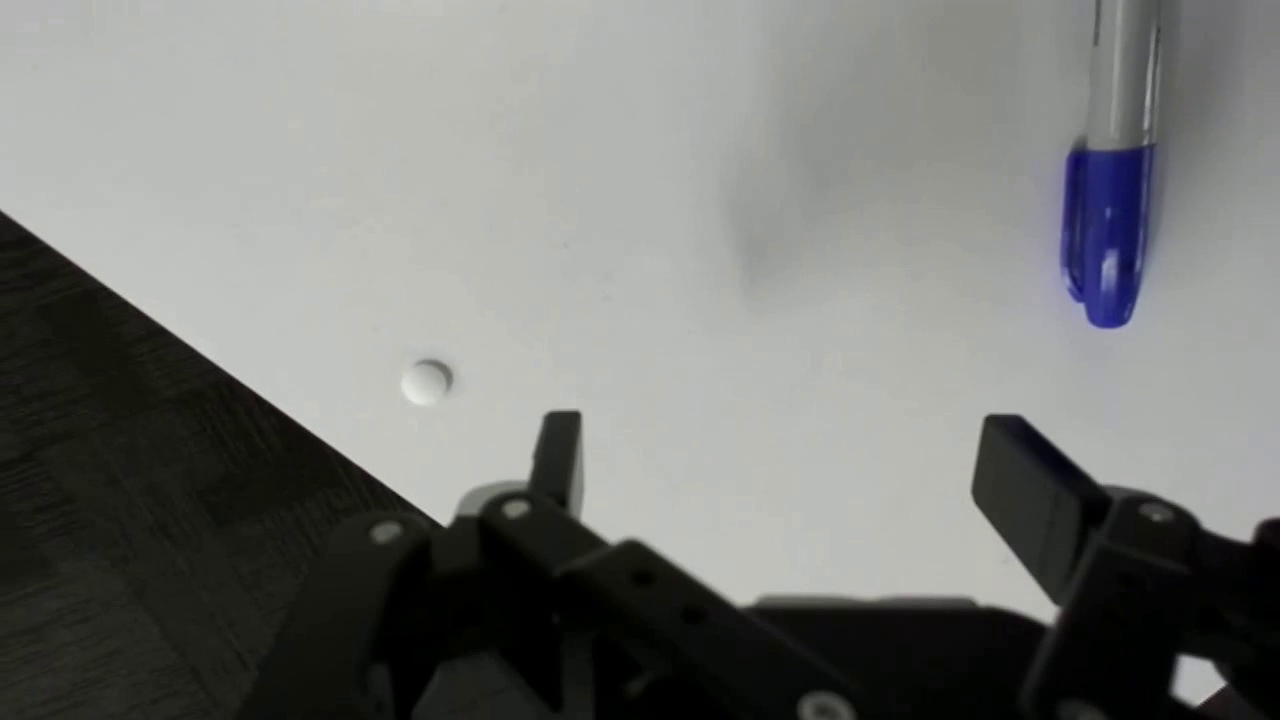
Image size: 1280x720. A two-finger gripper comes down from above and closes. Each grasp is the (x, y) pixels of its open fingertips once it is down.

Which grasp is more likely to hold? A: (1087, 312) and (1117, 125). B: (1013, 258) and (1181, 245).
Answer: B

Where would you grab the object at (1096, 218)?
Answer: [[1030, 226], [1170, 225]]

